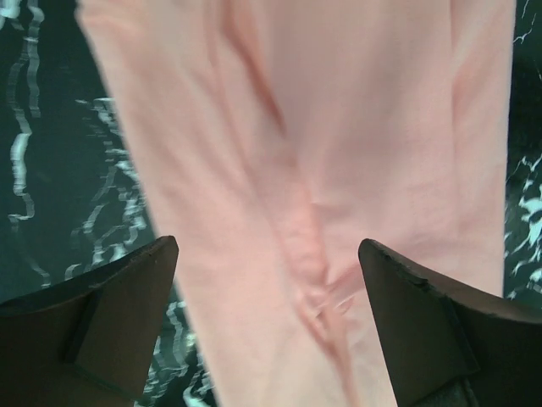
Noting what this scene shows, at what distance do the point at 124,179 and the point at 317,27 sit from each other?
0.157m

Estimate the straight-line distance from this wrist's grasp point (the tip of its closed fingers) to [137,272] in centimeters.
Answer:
5.9

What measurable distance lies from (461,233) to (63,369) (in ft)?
0.700

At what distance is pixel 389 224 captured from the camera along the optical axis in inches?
8.19

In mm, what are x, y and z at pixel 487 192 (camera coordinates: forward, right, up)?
(196, 129, 8)

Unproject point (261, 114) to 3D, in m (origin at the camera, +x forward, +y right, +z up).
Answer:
(0.201, -0.007, 0.056)

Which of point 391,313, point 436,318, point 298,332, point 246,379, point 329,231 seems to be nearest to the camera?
point 436,318

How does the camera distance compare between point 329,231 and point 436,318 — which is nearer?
point 436,318

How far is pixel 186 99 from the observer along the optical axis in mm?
204

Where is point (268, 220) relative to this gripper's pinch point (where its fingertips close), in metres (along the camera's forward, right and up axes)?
(0.072, -0.001, 0.010)

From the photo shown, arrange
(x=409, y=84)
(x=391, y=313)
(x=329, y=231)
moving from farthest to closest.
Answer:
(x=329, y=231), (x=409, y=84), (x=391, y=313)

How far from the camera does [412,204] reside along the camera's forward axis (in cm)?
20.2

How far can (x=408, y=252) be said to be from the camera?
21.1 cm

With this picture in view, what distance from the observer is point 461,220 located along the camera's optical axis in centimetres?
20.3

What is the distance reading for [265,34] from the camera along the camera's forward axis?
18.7 cm

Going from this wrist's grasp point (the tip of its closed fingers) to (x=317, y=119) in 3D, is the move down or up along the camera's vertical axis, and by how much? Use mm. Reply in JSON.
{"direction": "up", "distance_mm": 71}

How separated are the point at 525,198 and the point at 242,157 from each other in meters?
0.173

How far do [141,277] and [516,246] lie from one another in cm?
21.8

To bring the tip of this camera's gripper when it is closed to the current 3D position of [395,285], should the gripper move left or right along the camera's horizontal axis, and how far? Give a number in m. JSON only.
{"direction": "right", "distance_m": 0.044}

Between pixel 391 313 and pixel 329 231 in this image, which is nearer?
pixel 391 313

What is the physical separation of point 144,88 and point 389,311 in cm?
18.8

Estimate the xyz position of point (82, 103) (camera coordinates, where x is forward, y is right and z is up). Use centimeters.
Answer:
(21.5, -12.5, 6.8)

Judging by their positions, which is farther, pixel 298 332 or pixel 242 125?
pixel 298 332

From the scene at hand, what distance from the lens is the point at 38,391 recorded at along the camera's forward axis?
66 mm

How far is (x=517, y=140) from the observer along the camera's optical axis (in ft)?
0.608

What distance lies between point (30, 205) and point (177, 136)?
0.134 m

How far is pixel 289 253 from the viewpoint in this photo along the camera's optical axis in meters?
0.226
